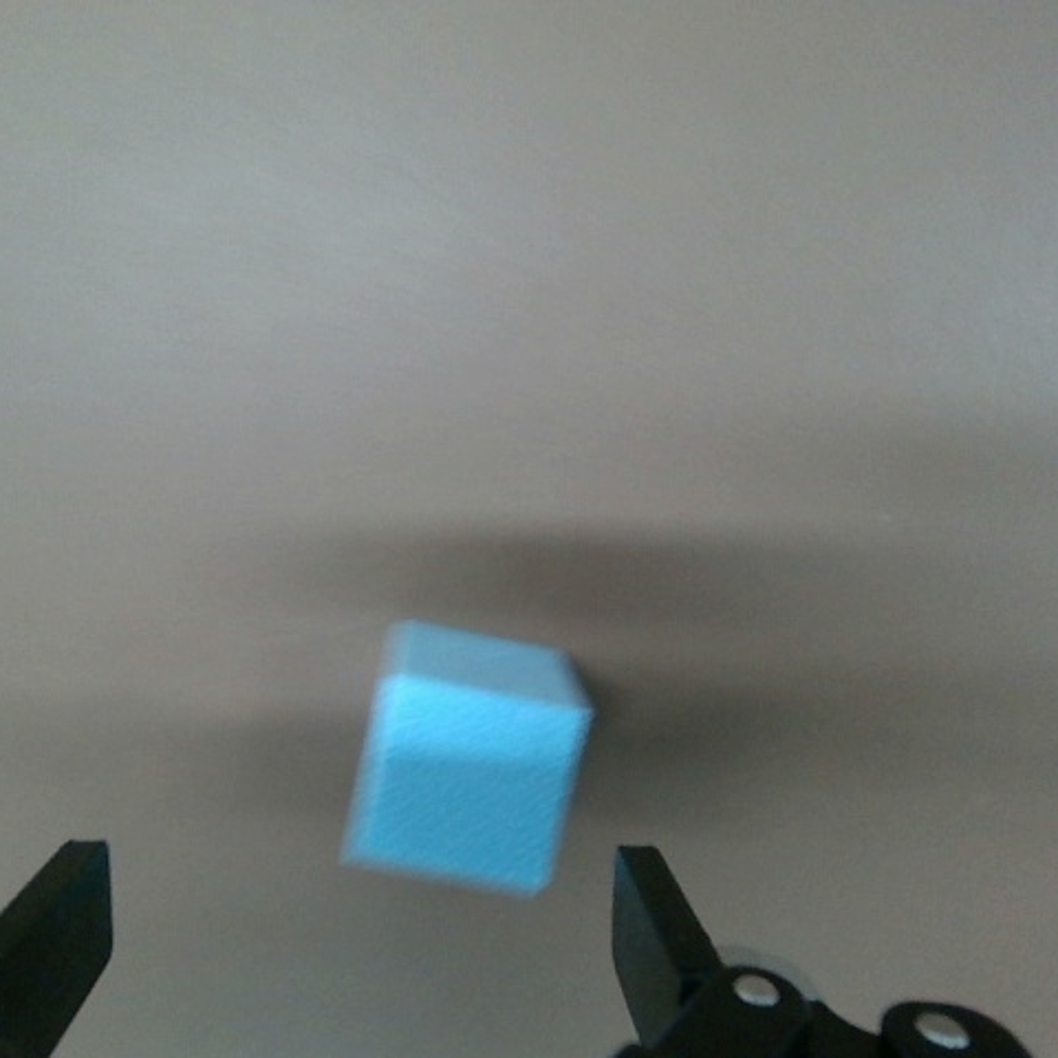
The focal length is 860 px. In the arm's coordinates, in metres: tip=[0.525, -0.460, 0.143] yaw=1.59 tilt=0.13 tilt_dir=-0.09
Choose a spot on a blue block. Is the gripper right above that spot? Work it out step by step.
Blue block: at (479, 728)
Going straight down, the gripper lands at: (384, 715)
Offset right in the picture ≈ 0.026 m
Offset up in the picture ≈ -0.002 m
Picture right, in the arm's axes = (cos(yaw), sin(yaw)) = (cos(1.59), sin(1.59)) = (-0.019, 1.000)
Picture up, in the arm's axes = (-sin(yaw), cos(yaw)) = (-1.000, -0.019)
Move = offset right · picture right + offset up · picture up = 0.026 · (-0.019, 1.000) + (-0.002) · (-1.000, -0.019) = (0.002, 0.026) m
Goal = tip + move = (0.525, -0.460) + (0.002, 0.026) = (0.527, -0.434) m
Length of the move = √(0.002² + 0.026²) = 0.026 m
Lined up (within 0.02 m)? 0.026 ≥ 0.02, so no
